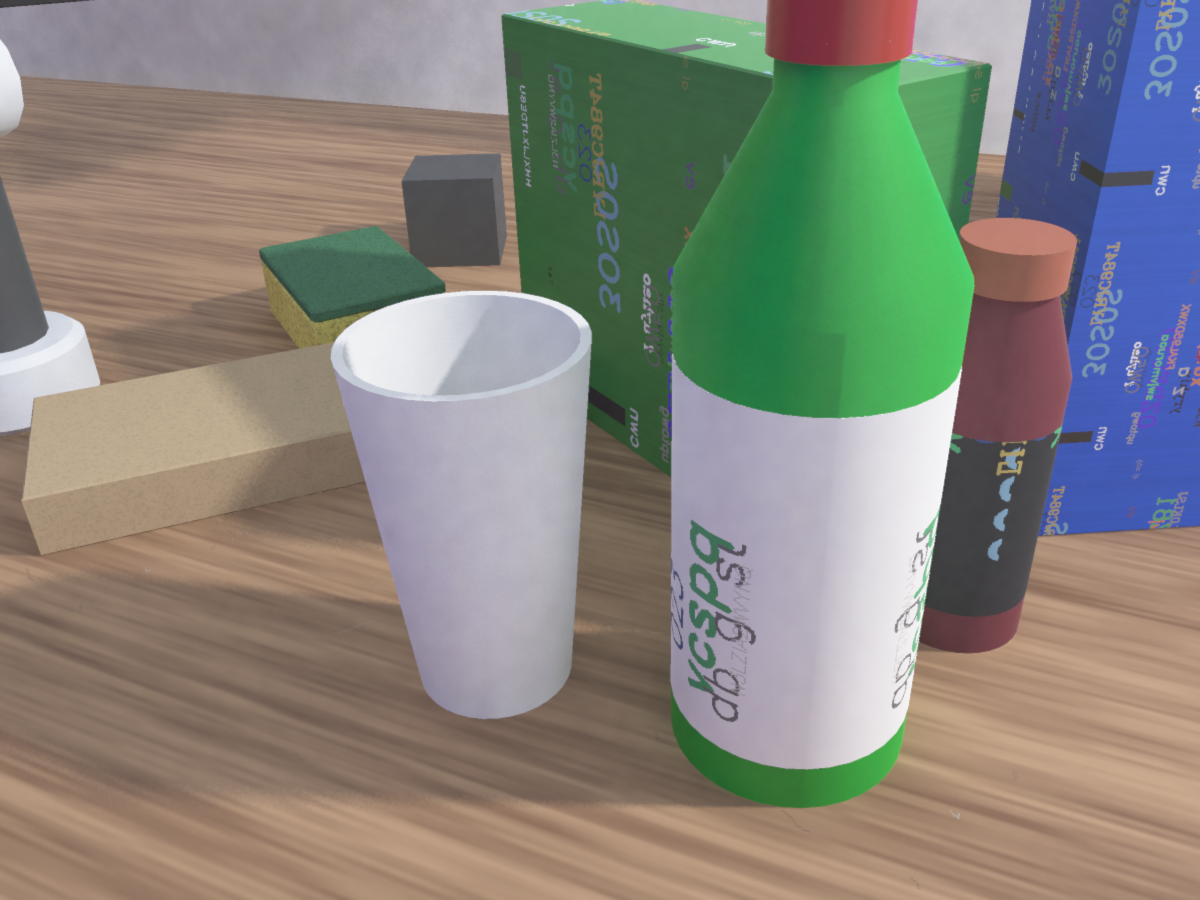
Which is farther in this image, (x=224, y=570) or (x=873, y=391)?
(x=224, y=570)

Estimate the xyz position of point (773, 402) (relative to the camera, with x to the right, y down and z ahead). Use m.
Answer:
(0.037, -0.010, 0.229)

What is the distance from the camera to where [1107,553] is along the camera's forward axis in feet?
1.253

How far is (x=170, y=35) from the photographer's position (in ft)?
3.775

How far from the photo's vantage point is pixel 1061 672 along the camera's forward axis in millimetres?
331

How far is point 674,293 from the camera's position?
0.808ft

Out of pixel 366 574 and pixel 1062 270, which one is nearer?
pixel 1062 270

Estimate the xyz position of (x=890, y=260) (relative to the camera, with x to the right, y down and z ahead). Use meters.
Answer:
(0.059, -0.039, 0.217)

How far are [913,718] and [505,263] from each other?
0.415 metres

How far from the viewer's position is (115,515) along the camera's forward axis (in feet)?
1.324

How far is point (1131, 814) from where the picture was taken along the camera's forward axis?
0.930ft

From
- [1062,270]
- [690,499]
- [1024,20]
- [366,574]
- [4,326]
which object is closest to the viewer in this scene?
[690,499]

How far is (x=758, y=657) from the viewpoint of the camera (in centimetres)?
26.5

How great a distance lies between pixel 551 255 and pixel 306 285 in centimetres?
14.2

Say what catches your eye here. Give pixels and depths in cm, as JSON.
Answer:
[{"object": "cup", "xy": [476, 484], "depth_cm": 26.9}, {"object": "sponge", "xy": [340, 281], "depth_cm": 53.1}]

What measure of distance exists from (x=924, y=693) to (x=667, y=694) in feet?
0.256

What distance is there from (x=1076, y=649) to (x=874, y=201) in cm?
19.3

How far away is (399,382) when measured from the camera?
31.1cm
